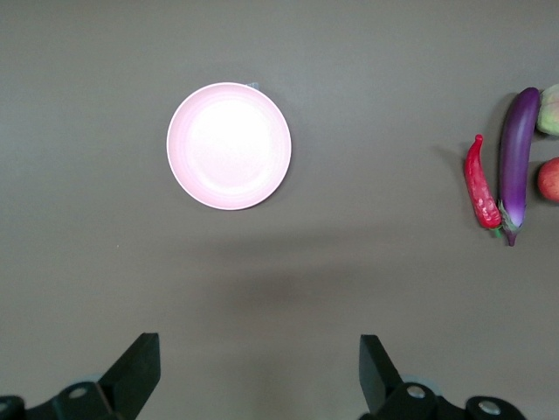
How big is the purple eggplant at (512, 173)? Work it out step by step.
Physical span ≈ 22.3 cm
Edges: (505, 233), (524, 90)
Apparent span = √((524 - 505)² + (233 - 90)²) = 144 px
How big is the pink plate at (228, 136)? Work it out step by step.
Physical span ≈ 19.7 cm
Edges: (184, 101), (273, 191)
Apparent span = √((273 - 184)² + (191 - 101)²) = 127 px
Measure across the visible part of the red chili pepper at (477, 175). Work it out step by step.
Physical span ≈ 13.8 cm
Edges: (471, 146), (490, 228)
Apparent span = √((490 - 471)² + (228 - 146)²) = 84 px
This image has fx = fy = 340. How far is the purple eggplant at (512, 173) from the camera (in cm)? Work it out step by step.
Depth = focal length × physical span / apparent span = 340 × 22.3 / 144 = 52.7 cm
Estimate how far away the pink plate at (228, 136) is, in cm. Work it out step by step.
Depth = focal length × physical span / apparent span = 340 × 19.7 / 127 = 52.7 cm
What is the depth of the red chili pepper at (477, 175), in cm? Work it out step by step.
Depth = focal length × physical span / apparent span = 340 × 13.8 / 84 = 55.9 cm
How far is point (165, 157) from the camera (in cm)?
56.2
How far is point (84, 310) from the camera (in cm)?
60.9
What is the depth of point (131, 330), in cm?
61.3
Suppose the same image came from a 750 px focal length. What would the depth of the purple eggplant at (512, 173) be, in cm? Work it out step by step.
Depth = focal length × physical span / apparent span = 750 × 22.3 / 144 = 116.1 cm
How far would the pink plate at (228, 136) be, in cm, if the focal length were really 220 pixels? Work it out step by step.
Depth = focal length × physical span / apparent span = 220 × 19.7 / 127 = 34.1 cm
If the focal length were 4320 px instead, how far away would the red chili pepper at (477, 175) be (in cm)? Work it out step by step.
Depth = focal length × physical span / apparent span = 4320 × 13.8 / 84 = 709.7 cm
